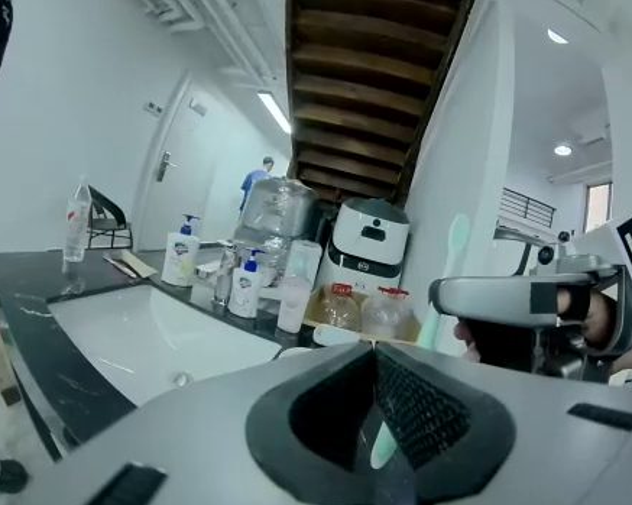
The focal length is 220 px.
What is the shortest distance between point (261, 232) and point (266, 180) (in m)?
0.393

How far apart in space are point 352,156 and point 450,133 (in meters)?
1.203

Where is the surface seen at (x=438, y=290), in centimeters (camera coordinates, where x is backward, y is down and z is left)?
(-12.2, 2.5, -7.6)

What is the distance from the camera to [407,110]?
145.3cm

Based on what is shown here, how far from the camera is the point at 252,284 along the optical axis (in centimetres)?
53.4

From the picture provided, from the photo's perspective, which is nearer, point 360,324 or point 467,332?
point 467,332

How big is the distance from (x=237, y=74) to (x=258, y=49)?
0.673 metres

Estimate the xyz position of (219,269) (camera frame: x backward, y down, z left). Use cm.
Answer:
(-53.8, 4.4, 23.7)

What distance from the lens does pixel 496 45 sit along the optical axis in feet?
1.783

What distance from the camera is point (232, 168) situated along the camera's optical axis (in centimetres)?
342.2

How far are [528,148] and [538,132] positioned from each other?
2.625 ft

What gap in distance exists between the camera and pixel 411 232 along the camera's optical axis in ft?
5.626

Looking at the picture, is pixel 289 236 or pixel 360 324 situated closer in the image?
pixel 360 324

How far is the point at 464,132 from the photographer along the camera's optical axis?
0.881 metres

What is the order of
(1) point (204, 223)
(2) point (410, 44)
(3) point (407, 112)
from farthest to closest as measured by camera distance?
1. (1) point (204, 223)
2. (3) point (407, 112)
3. (2) point (410, 44)

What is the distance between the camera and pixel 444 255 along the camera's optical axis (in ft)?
2.910

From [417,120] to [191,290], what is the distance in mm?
1955

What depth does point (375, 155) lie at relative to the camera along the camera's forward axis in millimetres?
1978

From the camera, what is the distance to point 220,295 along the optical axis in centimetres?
58.0

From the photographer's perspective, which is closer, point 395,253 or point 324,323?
point 324,323

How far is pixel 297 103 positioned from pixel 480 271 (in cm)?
208.0

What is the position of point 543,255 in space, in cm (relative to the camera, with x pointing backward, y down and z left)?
(-12.6, 0.8, -19.4)

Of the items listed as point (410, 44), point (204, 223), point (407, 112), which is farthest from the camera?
point (204, 223)
